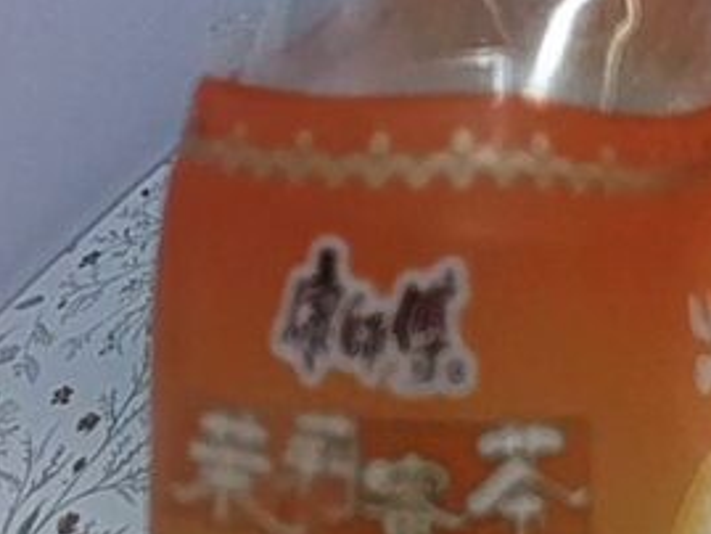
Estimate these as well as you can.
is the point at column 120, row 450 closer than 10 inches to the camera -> no
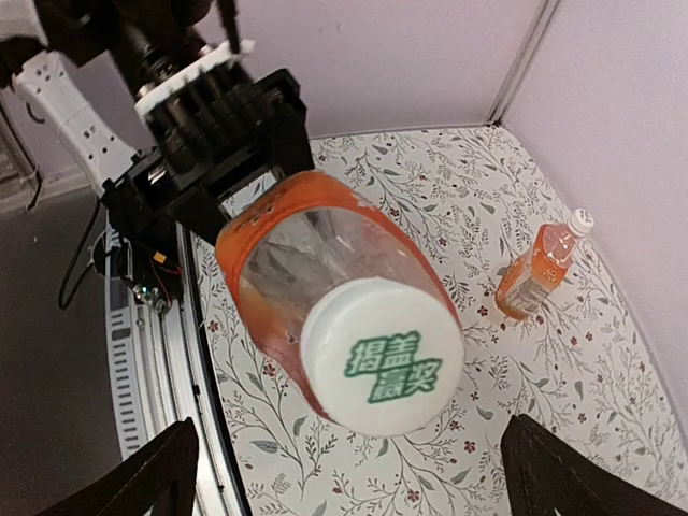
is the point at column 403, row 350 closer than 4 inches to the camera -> yes
